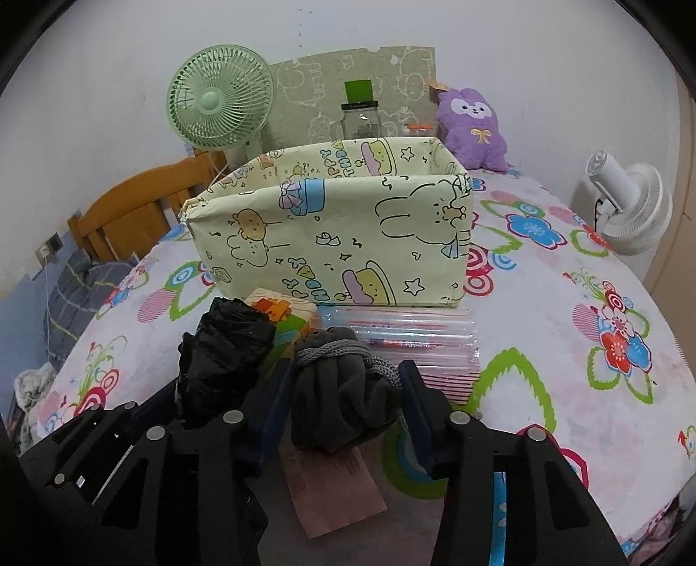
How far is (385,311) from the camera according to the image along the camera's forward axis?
0.595ft

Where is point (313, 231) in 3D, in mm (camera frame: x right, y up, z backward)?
(-20, 41, -159)

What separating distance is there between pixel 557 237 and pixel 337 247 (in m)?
0.272

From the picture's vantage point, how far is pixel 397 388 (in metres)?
0.107

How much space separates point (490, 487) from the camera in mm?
45

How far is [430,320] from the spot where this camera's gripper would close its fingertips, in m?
0.064

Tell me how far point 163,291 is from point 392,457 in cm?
29.7

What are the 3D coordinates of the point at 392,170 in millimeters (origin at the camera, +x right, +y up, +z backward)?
(48, 133, -254)

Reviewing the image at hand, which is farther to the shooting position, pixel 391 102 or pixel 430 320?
pixel 391 102

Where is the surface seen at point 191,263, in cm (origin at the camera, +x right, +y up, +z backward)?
(-20.1, 4.6, -30.5)

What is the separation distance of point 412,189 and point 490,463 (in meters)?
0.126

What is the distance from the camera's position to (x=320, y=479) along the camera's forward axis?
104 mm

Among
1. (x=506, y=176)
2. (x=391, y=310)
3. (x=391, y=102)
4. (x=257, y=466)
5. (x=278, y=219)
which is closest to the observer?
(x=257, y=466)

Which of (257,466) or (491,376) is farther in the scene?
(491,376)

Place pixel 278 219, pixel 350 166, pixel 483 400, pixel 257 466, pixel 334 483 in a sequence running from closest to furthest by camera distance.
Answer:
1. pixel 257 466
2. pixel 334 483
3. pixel 483 400
4. pixel 278 219
5. pixel 350 166

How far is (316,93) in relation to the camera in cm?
49.1

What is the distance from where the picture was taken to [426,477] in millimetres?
106

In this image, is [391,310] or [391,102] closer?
[391,310]

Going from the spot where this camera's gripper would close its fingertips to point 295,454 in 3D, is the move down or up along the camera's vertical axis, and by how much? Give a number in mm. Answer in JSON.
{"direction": "down", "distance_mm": 40}

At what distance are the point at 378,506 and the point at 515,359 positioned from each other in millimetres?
121

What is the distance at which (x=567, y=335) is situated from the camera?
0.147 meters

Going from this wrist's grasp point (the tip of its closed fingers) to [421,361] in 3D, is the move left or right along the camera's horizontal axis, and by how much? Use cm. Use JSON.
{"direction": "right", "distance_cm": 4.4}

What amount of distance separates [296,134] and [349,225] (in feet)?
1.841

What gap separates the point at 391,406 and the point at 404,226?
0.097m

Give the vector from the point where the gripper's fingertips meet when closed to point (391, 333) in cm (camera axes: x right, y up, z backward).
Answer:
(2.5, 1.6, -2.6)

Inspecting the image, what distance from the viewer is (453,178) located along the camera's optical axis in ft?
0.407

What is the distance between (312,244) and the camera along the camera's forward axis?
0.544ft
